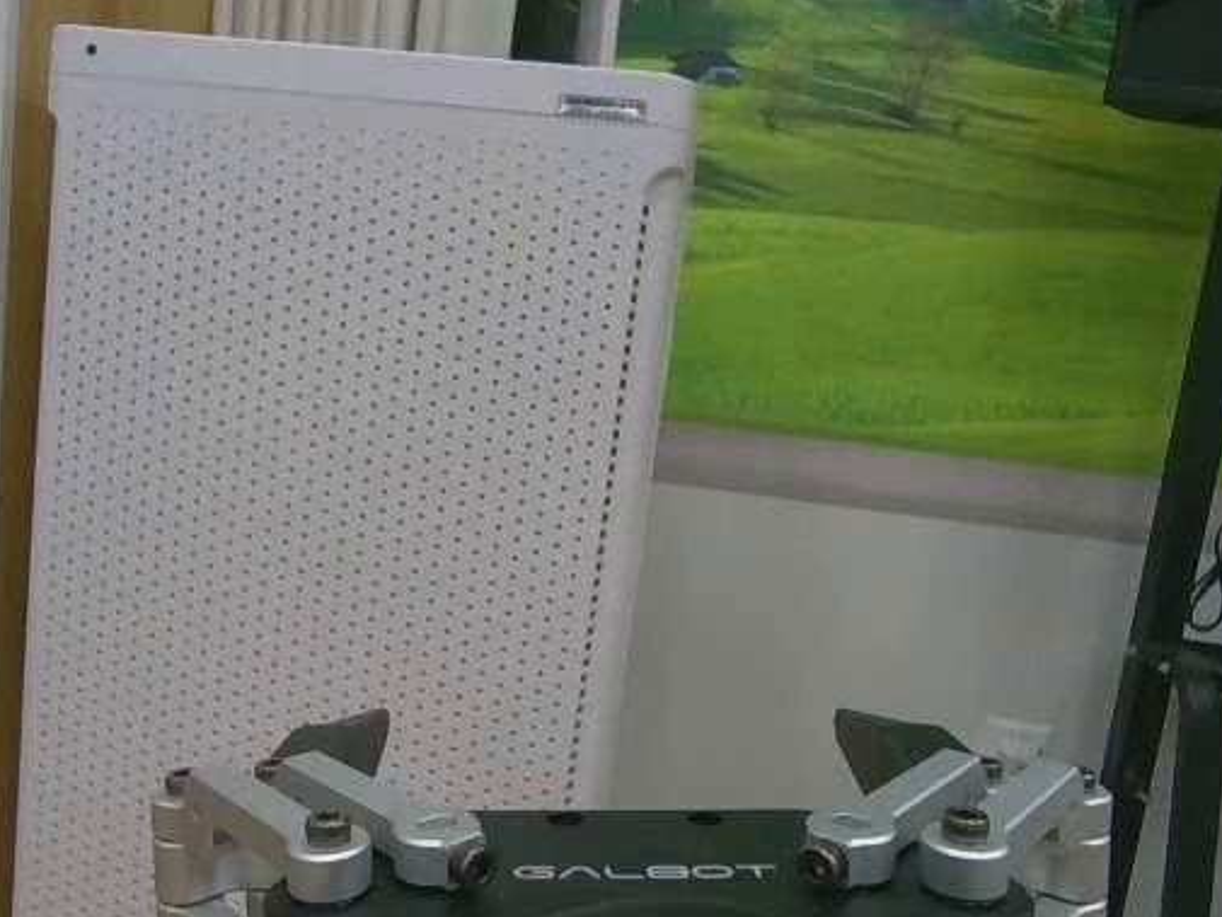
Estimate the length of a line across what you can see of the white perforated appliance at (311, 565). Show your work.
Real size ≈ 54.7 cm
Endpoints: (34, 551), (631, 582)
Size in the image = √((631 - 34)² + (582 - 551)²) = 598 px
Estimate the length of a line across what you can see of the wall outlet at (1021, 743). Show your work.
Real size ≈ 8.0 cm
Endpoints: (984, 738), (1046, 748)
Size in the image = √((1046 - 984)² + (748 - 738)²) = 63 px
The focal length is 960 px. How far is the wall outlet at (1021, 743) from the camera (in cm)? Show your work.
Depth = focal length · real size / size in the image = 960 · 8.0 / 63 = 121.9 cm
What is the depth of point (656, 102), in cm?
74.5
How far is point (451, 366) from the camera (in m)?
0.792
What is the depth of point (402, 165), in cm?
77.8
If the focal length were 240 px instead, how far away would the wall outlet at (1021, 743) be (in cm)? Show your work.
Depth = focal length · real size / size in the image = 240 · 8.0 / 63 = 30.5 cm
